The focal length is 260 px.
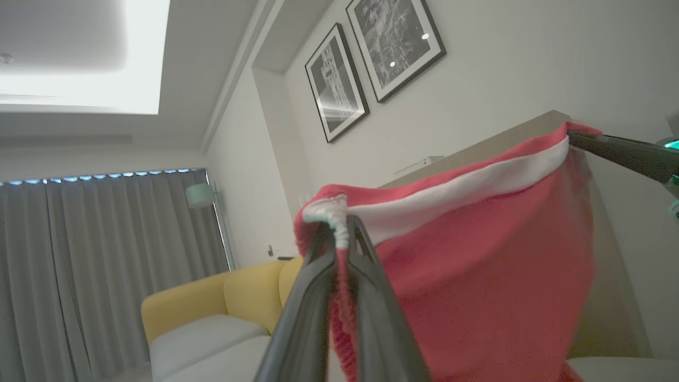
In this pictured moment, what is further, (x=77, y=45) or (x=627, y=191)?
(x=77, y=45)

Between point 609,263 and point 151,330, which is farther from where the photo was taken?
point 151,330

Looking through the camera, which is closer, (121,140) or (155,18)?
(155,18)

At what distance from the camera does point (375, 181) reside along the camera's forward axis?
153.3 cm

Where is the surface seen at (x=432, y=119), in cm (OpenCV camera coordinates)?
(43.6, -40.0, 121.7)

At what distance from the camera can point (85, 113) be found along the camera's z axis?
7.279 ft

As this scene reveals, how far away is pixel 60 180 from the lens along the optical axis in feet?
8.492

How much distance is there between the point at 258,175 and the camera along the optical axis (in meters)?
2.203

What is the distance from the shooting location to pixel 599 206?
757 millimetres

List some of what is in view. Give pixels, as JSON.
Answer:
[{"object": "white edge band", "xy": [466, 192]}]

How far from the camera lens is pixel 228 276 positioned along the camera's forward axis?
2341mm

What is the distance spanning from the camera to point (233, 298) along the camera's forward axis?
2.113m

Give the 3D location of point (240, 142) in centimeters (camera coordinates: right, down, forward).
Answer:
(-92.9, -57.3, 240.8)

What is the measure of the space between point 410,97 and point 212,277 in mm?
2312

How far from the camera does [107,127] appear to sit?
2.508 meters

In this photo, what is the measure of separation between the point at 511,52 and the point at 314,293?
48.52 inches

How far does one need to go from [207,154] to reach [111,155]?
3.366ft

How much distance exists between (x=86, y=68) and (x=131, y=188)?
59.86 inches
